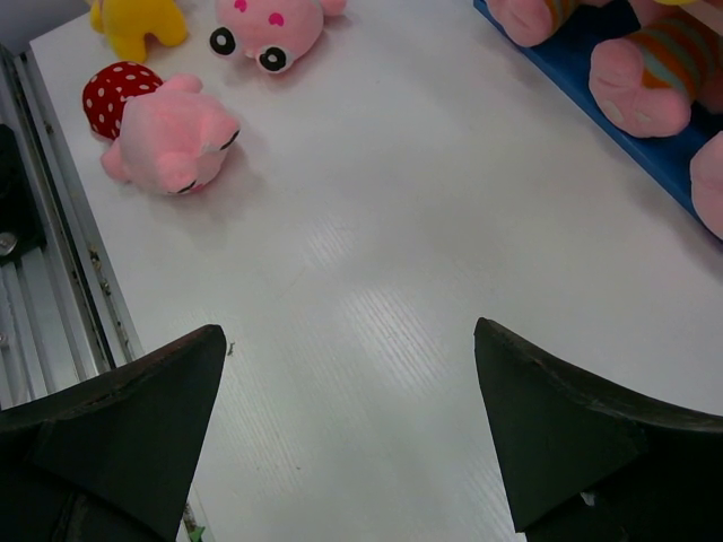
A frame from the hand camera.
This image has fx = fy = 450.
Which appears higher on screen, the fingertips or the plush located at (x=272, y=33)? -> The plush located at (x=272, y=33).
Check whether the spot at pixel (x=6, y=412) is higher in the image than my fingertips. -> No.
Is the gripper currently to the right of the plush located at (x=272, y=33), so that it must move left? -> Yes.
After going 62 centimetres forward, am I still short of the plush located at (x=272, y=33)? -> No.
